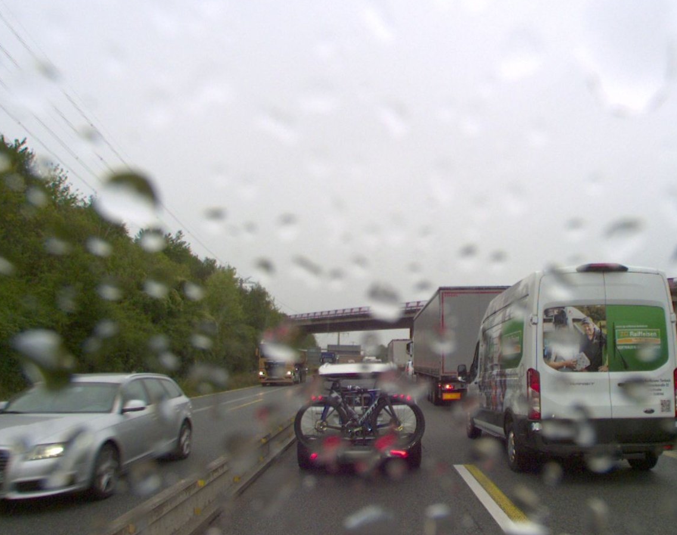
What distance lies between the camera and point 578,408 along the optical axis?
264 inches

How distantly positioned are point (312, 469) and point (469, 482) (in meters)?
2.01

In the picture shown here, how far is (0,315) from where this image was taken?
18.1 metres

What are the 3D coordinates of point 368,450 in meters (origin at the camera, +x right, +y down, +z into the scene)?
(0.39, 2.24, 6.89)

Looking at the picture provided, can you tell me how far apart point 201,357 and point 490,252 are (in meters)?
27.1

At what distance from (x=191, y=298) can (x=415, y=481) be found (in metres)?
41.4

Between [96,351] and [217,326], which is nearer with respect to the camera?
[96,351]

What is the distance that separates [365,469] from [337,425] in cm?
81

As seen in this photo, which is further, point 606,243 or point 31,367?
point 31,367

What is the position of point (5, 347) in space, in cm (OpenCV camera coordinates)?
(-1123, 277, 2029)

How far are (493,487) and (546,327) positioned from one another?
2.06 metres

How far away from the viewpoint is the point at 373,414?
23.4 feet

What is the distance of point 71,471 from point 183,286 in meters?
37.0

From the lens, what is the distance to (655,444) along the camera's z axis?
21.6 feet

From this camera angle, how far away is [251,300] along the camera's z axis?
6929cm

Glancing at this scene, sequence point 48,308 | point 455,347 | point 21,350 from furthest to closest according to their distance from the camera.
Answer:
point 48,308
point 21,350
point 455,347

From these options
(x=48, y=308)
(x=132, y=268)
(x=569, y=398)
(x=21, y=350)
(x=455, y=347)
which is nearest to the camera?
(x=569, y=398)

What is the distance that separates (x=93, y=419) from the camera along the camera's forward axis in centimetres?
766

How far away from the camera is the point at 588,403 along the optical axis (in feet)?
22.0

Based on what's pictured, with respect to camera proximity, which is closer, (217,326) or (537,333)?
(537,333)

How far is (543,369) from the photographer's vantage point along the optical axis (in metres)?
6.92

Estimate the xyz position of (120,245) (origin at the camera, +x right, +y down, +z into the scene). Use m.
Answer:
(-15.76, -1.35, 44.29)

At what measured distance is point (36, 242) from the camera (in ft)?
92.9
